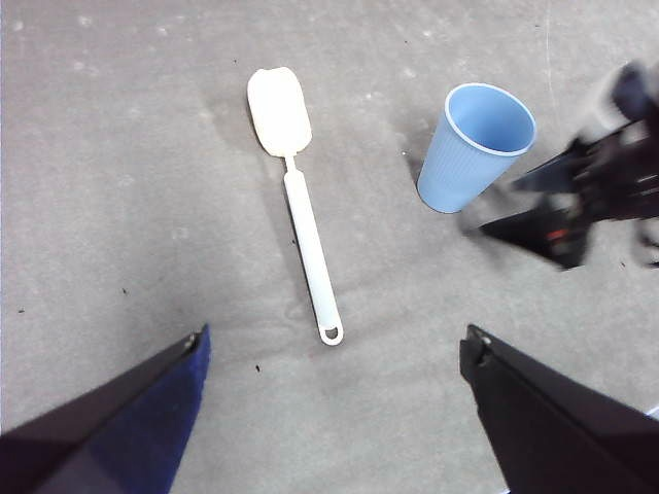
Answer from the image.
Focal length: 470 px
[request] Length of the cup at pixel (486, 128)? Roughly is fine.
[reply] It measures roughly 12 cm.
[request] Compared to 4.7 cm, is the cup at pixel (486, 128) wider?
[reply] Yes.
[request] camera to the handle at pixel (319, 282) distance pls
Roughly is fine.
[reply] Roughly 40 cm.
